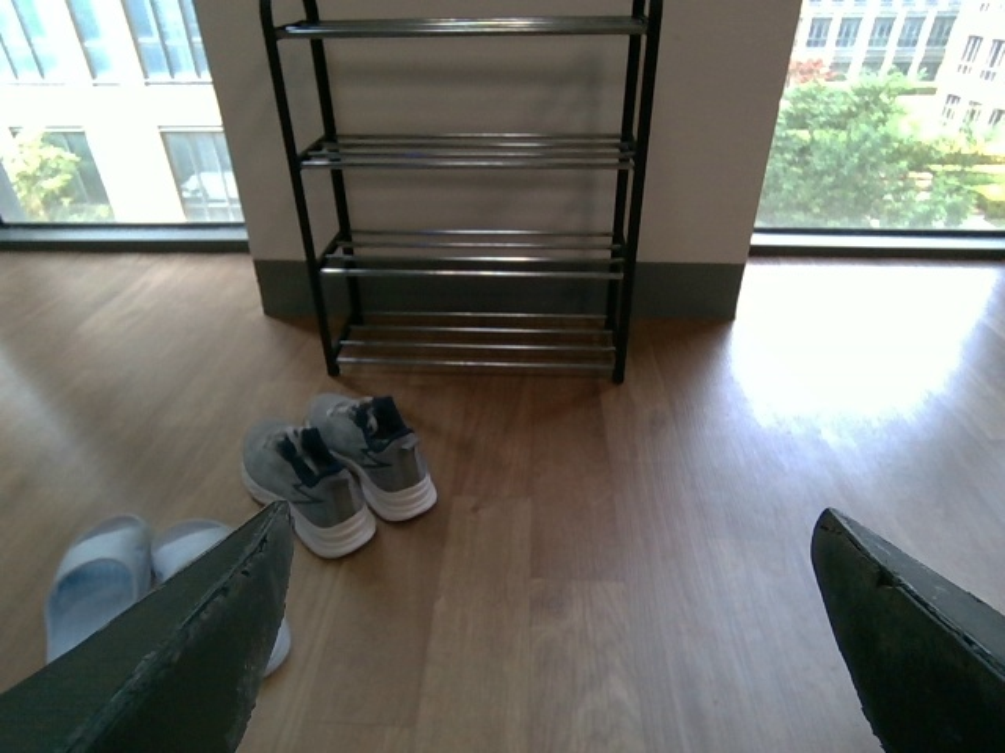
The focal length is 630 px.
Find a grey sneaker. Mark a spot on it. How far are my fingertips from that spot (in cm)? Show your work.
Where the fingertips would meet: pixel (551, 524), depth ≈ 10.0 cm
Grey sneaker: pixel (365, 432), depth ≈ 78.0 cm
Ahead = object depth − fingertip depth = 78.0 − 10.0 = 68.0 cm
Right of the fingertips ≈ -17.9 cm
Down from the fingertips ≈ 3.8 cm
Total distance = √(ahead² + right² + down²) = √(68.0² + (-17.9)² + 3.8²) = 70.4 cm
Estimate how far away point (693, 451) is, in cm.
91.2
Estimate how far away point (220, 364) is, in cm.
112.0
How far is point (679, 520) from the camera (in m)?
0.797
